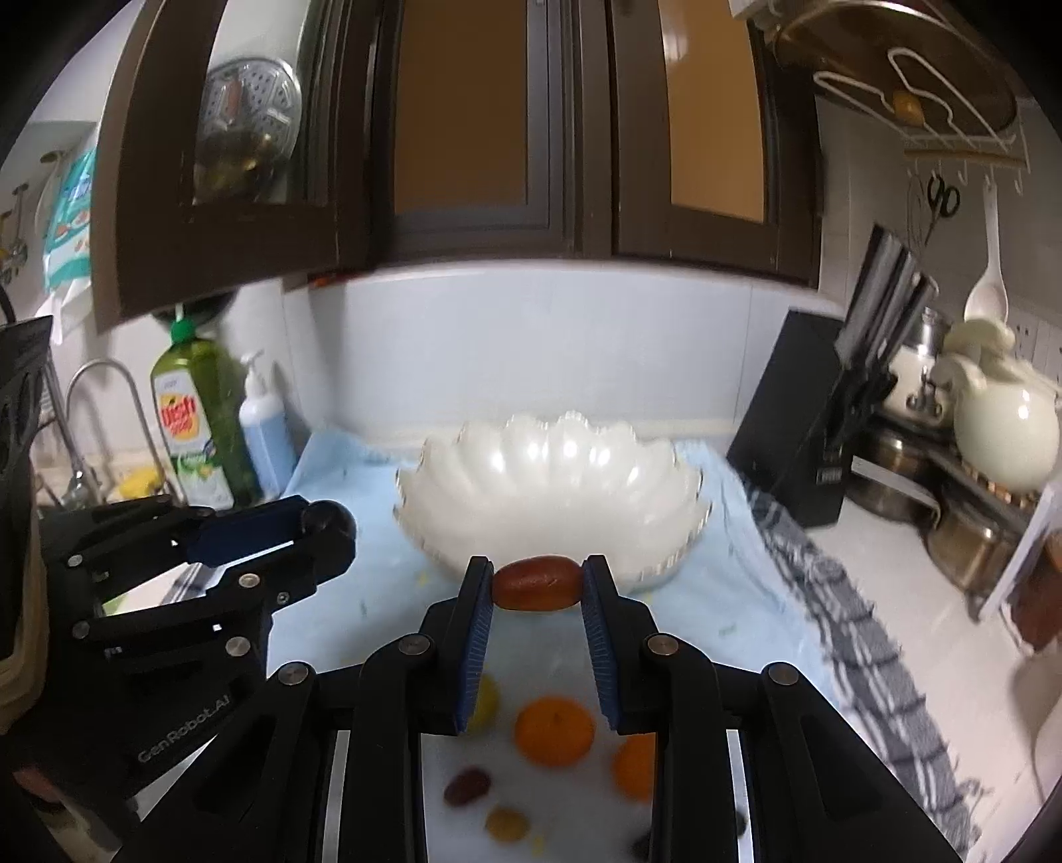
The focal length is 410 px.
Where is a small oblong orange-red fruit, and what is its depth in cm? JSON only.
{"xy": [547, 582], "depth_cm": 11.4}
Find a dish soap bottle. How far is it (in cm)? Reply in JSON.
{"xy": [263, 421], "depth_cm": 39.4}
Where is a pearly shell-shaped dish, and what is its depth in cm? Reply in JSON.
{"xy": [518, 490], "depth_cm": 45.2}
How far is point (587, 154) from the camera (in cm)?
40.9
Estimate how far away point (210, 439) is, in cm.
35.7
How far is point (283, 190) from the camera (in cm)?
32.3
